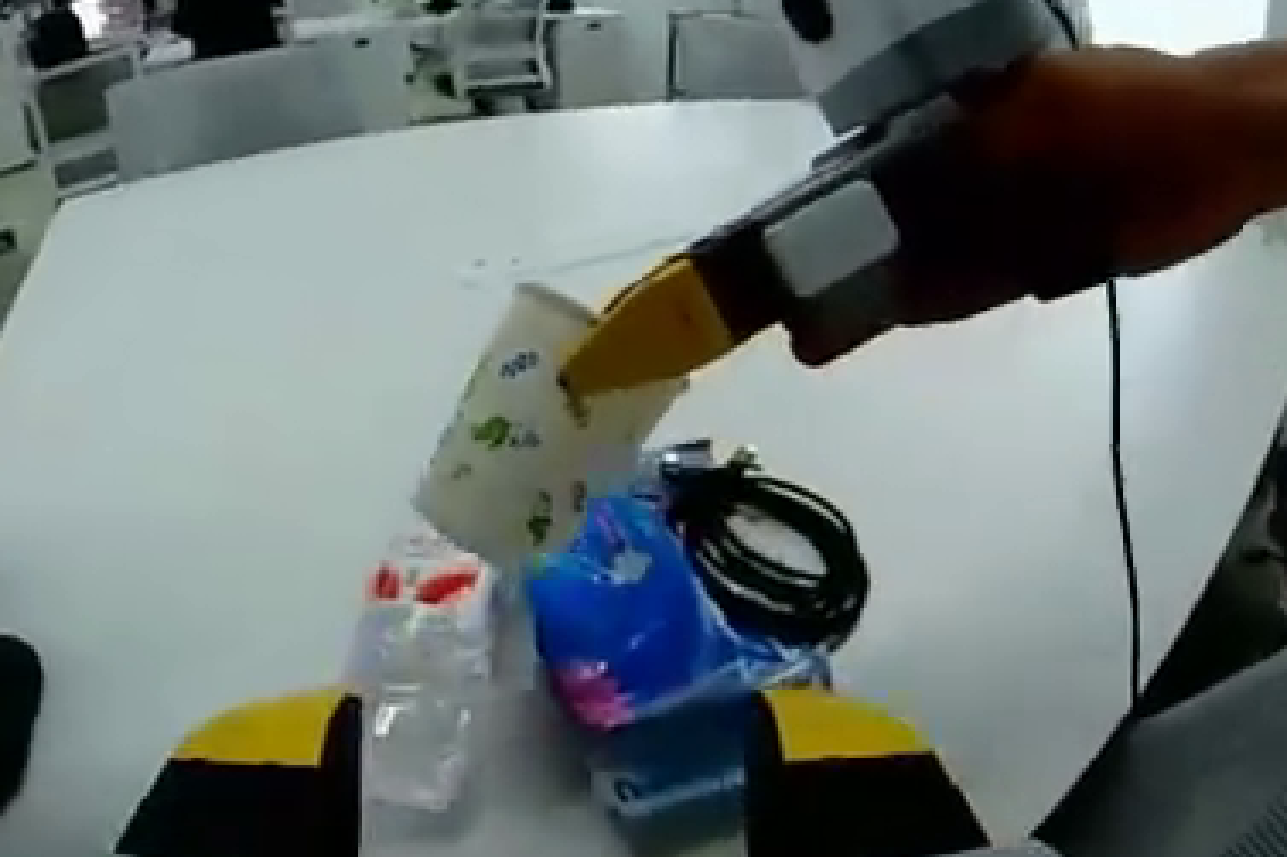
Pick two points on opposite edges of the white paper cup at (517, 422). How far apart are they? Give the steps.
True span ~ 5.3 cm
Edge pixels: (465, 389), (612, 483)
Span in pixels = sqrt((612 - 465)**2 + (483 - 389)**2) = 174 px
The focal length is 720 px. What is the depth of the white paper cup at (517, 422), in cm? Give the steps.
Depth = focal length * true span / span in pixels = 720 * 5.3 / 174 = 21.9 cm
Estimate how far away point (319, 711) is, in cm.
10.0
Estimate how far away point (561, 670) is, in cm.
26.6
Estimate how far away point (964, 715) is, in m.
0.265
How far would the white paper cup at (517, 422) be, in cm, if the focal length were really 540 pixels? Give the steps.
Depth = focal length * true span / span in pixels = 540 * 5.3 / 174 = 16.4 cm
